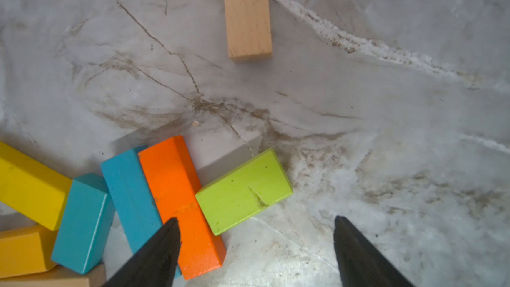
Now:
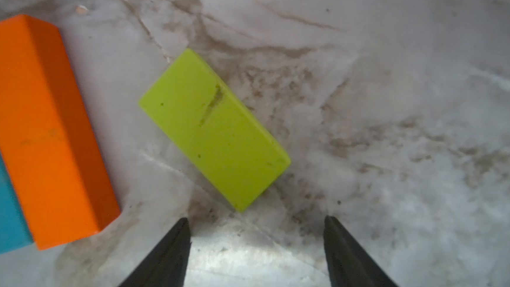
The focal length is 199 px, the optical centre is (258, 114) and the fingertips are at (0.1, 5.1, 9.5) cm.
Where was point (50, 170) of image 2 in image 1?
[190, 228]
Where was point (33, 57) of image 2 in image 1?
[179, 162]
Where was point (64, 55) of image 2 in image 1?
[188, 153]
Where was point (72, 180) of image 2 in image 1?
[204, 234]
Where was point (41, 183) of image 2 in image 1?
[185, 237]
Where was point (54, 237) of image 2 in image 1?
[193, 271]
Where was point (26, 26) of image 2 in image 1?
[174, 144]
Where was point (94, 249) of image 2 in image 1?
[210, 277]
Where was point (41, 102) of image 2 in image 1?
[184, 188]
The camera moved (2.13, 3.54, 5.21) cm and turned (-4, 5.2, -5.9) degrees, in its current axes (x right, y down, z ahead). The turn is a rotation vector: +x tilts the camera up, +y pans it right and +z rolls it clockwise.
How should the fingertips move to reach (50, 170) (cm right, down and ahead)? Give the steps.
Match in image 1: (190, 228)
Lens distortion: small
Without the rotation = (190, 228) rotated by (4, -5.2, 5.9) degrees = (161, 206)
Parallax in x = 161 - 50 = 111 px
Pixels from centre = 161 - 258 = -97 px
Depth = (focal length * move right - pixels from centre * move ahead) / parallax = (199 * 2.13 - (-97) * 5.21) / 111 = (423.87 - (-505.37)) / 111 = 929.24 / 111 = 8.4 cm
Right of the camera ≈ -8.8 cm
Down from the camera ≈ 2.2 cm
From the fingertips = (right, down, depth) - fingertips = (-8.8, 2.2, 8.4) - (0.1, 5.1, 9.5) = (-8.9, -2.9, -1.1) cm
Between the fingers? no
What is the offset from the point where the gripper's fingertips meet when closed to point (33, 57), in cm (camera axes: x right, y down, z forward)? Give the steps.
Match in image 1: (179, 162)
Lens distortion: small
Without the rotation = (179, 162) rotated by (4, -5.2, 5.9) degrees = (154, 140)
Parallax in x = 154 - 33 = 121 px
Pixels from centre = 154 - 258 = -104 px
Depth = (focal length * move right - pixels from centre * move ahead) / parallax = (199 * 2.13 - (-104) * 5.21) / 121 = (423.87 - (-541.84)) / 121 = 965.71 / 121 = 8.0 cm
Right of the camera ≈ -9.0 cm
Down from the camera ≈ -2.1 cm
From the fingertips = (right, down, depth) - fingertips = (-9.0, -2.1, 8.0) - (0.1, 5.1, 9.5) = (-9.1, -7.2, -1.5) cm
Between the fingers? no
